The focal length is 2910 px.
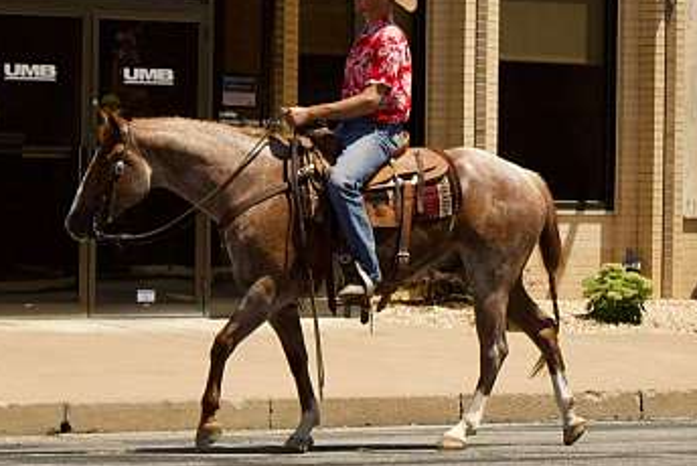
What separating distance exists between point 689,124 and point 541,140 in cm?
165

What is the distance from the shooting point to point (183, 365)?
65.5 ft

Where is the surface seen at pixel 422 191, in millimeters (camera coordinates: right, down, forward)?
(414, -233, 16282)

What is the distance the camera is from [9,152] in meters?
23.9

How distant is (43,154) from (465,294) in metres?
4.67

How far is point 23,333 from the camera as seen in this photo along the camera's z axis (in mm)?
22593

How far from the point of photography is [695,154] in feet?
95.4

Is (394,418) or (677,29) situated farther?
(677,29)

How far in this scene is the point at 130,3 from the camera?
958 inches

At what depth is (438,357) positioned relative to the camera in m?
21.3

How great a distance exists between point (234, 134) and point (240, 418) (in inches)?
88.6

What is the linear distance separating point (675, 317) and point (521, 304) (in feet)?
33.9

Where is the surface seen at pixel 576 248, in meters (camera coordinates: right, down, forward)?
(2.23, 0.15, 28.41)

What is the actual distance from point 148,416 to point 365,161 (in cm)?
244

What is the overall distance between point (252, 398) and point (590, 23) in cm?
1151

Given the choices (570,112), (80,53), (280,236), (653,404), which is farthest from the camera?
(570,112)

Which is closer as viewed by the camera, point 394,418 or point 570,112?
point 394,418

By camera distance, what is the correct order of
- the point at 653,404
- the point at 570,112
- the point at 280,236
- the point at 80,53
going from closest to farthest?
the point at 280,236 → the point at 653,404 → the point at 80,53 → the point at 570,112

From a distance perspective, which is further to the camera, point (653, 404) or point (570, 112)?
point (570, 112)

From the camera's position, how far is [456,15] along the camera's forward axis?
89.5 ft

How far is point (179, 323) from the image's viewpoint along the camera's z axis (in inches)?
960

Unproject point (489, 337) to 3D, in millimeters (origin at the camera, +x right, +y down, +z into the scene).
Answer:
(794, 588, 16411)

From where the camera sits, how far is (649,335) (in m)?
24.6
